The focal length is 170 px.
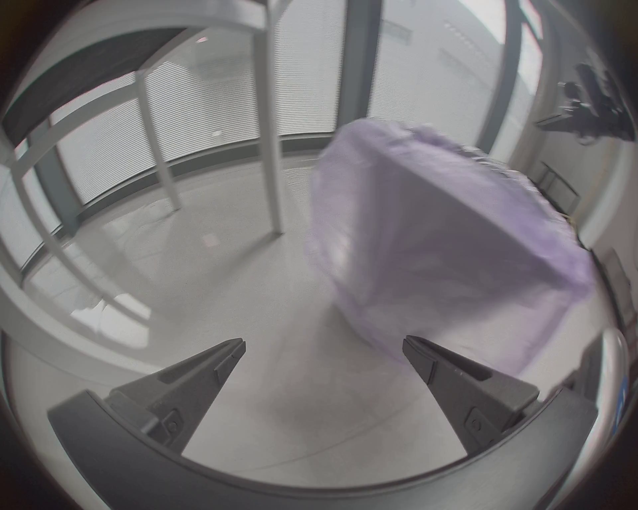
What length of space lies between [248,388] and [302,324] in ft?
0.415

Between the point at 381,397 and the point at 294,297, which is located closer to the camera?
the point at 381,397

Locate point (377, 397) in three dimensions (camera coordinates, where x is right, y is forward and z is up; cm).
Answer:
(8.1, 19.1, -19.8)

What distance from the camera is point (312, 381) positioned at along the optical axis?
0.682 feet

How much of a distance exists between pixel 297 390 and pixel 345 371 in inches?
2.87

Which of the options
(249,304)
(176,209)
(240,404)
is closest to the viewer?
(240,404)

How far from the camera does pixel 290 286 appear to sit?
0.995 ft

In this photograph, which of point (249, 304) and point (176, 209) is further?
point (176, 209)

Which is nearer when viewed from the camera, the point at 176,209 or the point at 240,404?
the point at 240,404

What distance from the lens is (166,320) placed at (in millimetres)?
238

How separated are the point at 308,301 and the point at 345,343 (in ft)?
0.302

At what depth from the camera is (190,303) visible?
265 mm

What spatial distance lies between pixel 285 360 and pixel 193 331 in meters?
0.164

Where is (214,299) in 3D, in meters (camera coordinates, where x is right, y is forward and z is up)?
(-0.190, 0.276, -0.080)

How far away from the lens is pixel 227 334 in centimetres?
24.1

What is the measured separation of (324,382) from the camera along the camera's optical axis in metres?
0.207

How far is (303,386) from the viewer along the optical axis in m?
0.202

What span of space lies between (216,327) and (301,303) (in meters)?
0.150

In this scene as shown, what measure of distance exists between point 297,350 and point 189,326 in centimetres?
19.1

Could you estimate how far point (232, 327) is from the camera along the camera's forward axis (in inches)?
9.80

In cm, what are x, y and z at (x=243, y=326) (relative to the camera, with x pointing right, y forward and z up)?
(-12.4, 25.2, -11.5)

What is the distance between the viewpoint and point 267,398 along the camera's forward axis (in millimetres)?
188

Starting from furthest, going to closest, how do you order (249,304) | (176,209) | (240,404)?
(176,209)
(249,304)
(240,404)
